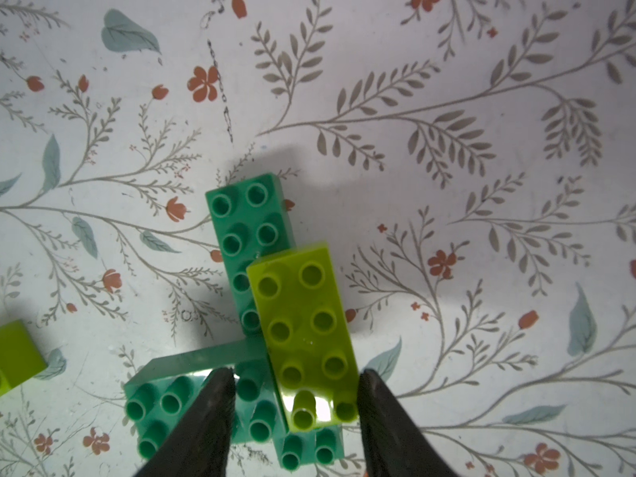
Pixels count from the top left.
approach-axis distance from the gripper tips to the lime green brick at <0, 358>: 3 cm
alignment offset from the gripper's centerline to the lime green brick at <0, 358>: 16 cm left, 3 cm down
